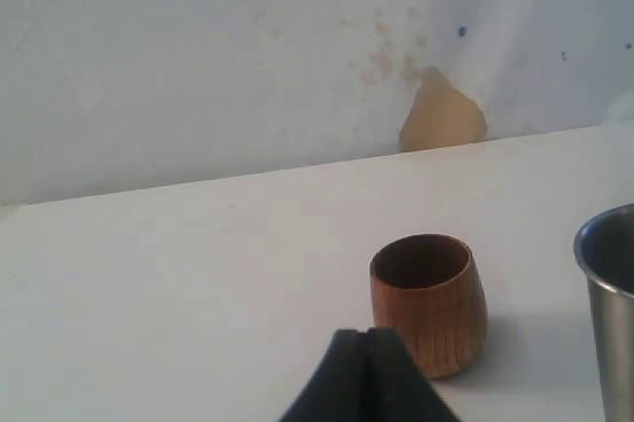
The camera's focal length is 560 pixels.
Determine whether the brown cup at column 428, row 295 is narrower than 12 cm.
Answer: Yes.
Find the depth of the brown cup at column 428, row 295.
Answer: It's 0.320 m away.
